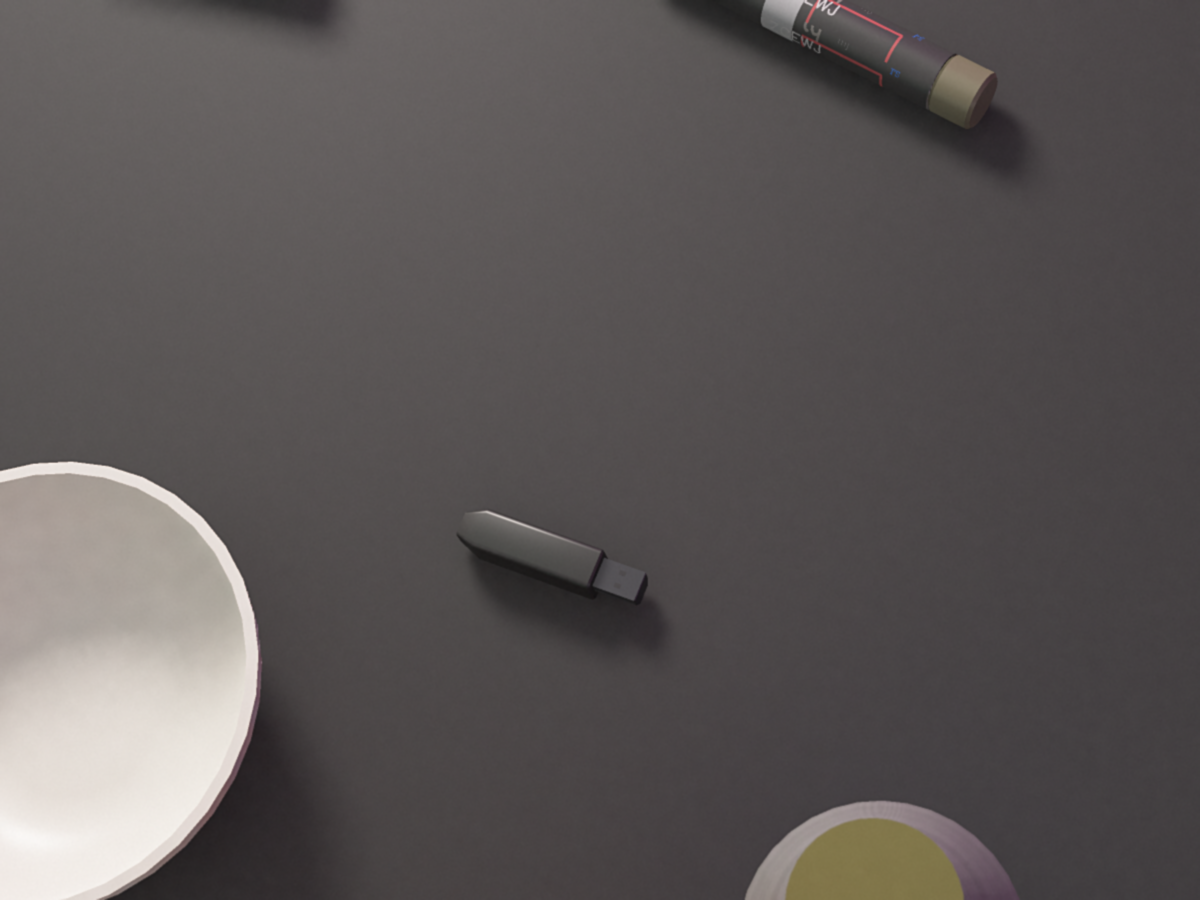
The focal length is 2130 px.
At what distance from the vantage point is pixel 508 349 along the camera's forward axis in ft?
1.912

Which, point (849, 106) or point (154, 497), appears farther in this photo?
point (849, 106)

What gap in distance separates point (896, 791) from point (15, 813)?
227 millimetres

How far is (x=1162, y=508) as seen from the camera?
540 millimetres

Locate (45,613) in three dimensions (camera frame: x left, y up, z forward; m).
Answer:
(0.149, -0.044, 0.572)

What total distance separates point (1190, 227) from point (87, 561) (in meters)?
0.306

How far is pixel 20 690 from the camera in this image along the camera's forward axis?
0.565 meters

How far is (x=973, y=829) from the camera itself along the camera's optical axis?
1.705ft

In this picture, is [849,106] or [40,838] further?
[849,106]

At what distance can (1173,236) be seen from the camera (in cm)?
56.5

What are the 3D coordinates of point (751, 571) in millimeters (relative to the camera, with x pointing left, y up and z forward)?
(-39, -31, 551)

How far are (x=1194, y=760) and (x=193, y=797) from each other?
248mm

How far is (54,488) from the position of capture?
0.557 metres

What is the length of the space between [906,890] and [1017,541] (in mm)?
199

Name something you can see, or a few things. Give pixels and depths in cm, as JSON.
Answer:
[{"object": "plug", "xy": [549, 557], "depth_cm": 54.7}]

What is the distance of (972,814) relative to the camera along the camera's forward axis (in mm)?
521

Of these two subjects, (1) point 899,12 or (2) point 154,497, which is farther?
(1) point 899,12

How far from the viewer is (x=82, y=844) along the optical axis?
54.5 centimetres
